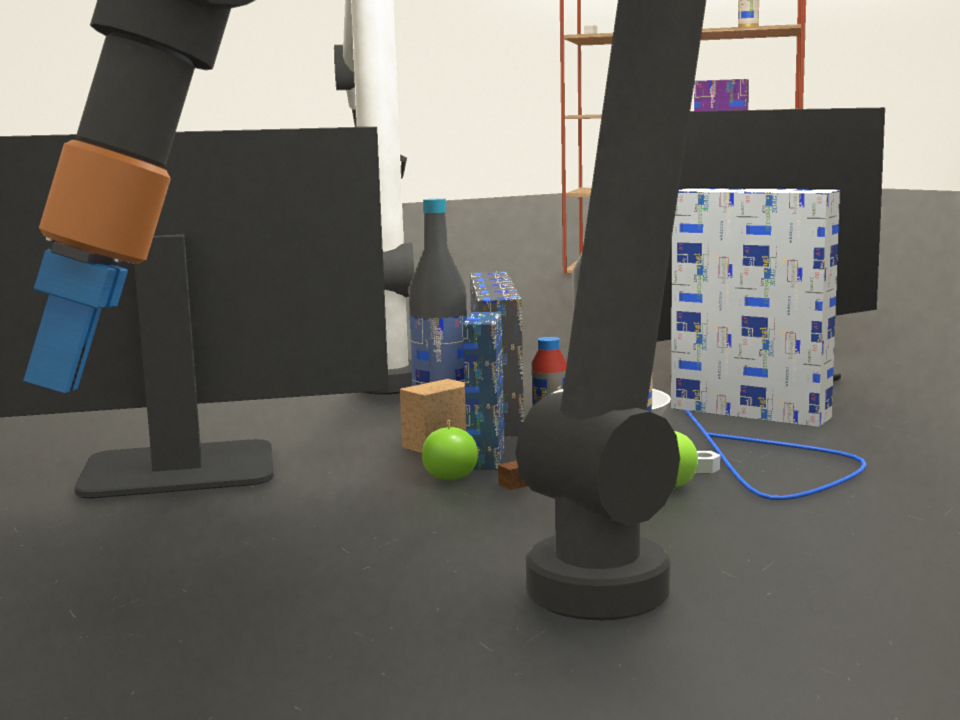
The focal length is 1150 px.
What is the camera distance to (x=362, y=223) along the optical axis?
1.347 m

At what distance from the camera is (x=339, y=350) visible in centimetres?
137.0

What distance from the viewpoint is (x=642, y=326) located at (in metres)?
0.913

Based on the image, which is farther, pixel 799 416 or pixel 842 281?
pixel 842 281

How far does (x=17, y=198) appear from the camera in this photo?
4.157 ft

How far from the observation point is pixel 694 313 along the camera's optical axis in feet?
5.086

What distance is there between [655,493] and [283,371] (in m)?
0.581

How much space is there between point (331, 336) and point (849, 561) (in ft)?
2.114

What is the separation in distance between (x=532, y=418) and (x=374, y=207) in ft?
1.574

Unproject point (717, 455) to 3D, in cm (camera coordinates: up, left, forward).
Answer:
(-10.9, -27.1, 130.7)

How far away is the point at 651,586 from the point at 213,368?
0.640 m

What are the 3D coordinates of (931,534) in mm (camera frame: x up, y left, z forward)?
(-166, -429, 1089)

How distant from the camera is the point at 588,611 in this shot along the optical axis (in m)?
0.915

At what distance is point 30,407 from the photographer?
4.305ft

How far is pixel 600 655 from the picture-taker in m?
0.859

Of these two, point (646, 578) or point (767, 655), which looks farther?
point (646, 578)

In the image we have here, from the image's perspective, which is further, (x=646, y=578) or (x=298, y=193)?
(x=298, y=193)
